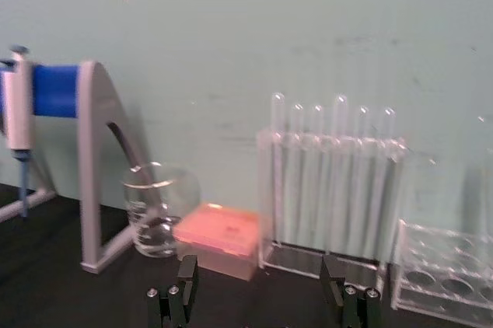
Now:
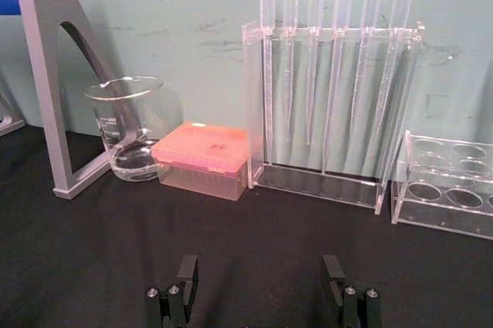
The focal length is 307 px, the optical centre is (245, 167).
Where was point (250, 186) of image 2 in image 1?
[261, 266]
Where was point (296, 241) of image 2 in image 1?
[303, 324]
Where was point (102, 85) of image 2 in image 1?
[132, 170]
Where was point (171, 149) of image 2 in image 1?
[190, 230]
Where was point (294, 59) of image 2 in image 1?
[300, 156]
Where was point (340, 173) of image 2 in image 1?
[344, 255]
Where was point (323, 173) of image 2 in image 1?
[327, 254]
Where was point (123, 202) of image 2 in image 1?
[144, 278]
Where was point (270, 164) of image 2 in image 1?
[279, 244]
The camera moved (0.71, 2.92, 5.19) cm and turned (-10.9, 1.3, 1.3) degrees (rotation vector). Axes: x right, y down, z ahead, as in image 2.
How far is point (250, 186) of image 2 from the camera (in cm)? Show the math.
Match in image 1: (261, 266)
Lens distortion: small
Corrected for the turn = (261, 266) rotated by (10.9, -1.3, -1.3) degrees = (255, 204)
Parallax in y = 204 - 186 = 18 px
Pixels from centre = 204 - 167 = 37 px
Depth = (focal length * move down - pixels from centre * move ahead) / parallax = (307 * 2.92 - 37 * 5.19) / 18 = (896.44 - 192.03) / 18 = 704.41 / 18 = 39.1 cm
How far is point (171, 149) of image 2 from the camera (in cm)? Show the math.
Match in image 1: (190, 230)
Lens distortion: small
Corrected for the turn = (190, 230) rotated by (10.9, -1.3, -1.3) degrees = (185, 172)
Parallax in y = 172 - 149 = 23 px
Pixels from centre = 172 - 167 = 5 px
Depth = (focal length * move down - pixels from centre * move ahead) / parallax = (307 * 2.92 - 5 * 5.19) / 23 = (896.44 - 25.95) / 23 = 870.49 / 23 = 37.8 cm
